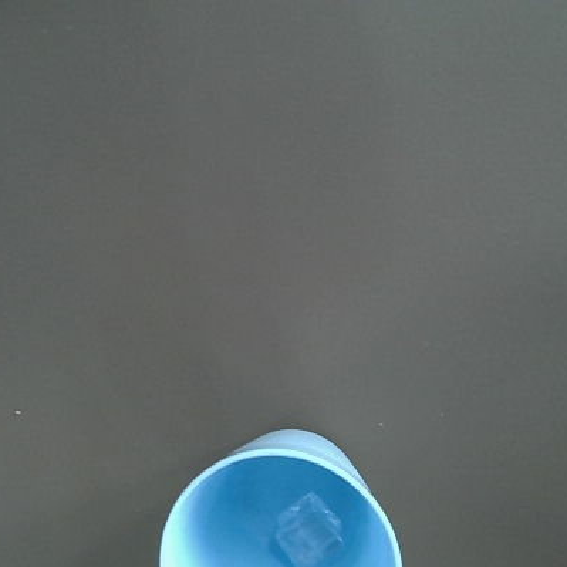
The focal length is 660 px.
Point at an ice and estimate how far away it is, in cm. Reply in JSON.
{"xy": [309, 532], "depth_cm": 28.3}
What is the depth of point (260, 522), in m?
0.288
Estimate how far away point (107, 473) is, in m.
0.302
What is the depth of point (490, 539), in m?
0.277
